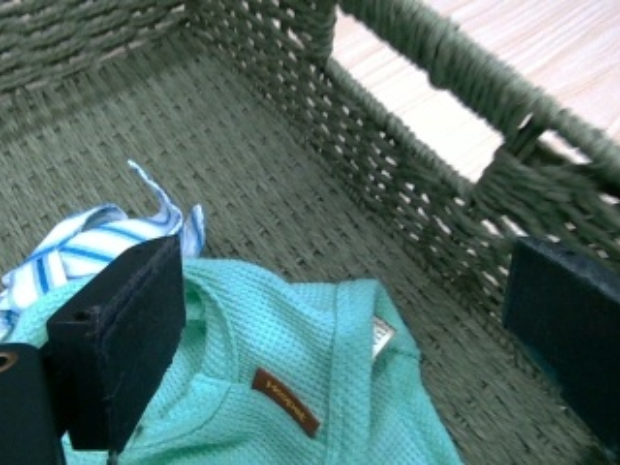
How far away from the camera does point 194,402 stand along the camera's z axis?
0.163m

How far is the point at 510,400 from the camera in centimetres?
18.2

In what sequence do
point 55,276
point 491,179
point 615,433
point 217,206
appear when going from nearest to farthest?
point 615,433 < point 491,179 < point 55,276 < point 217,206

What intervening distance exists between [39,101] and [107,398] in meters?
0.255

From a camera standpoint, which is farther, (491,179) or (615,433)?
(491,179)

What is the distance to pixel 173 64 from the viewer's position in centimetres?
27.1

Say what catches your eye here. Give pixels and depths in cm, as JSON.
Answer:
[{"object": "small brown label", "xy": [285, 400], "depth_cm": 15.8}, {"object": "green garment", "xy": [324, 330], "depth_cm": 15.8}, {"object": "blue-and-white striped cloth", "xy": [76, 254], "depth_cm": 16.8}]

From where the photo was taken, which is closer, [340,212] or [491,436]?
[491,436]

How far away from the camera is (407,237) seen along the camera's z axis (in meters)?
0.210

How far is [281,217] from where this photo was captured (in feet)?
0.728

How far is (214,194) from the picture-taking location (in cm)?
22.7

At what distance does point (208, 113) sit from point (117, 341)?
20.8cm

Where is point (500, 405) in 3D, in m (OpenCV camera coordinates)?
(0.083, 0.075, 0.181)

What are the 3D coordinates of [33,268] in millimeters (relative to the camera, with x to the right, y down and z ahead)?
(-107, 14, 162)

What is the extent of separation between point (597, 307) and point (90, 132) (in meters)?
0.259

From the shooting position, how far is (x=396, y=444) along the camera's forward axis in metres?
0.161

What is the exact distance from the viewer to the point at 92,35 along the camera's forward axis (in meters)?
0.256

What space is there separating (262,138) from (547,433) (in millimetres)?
201
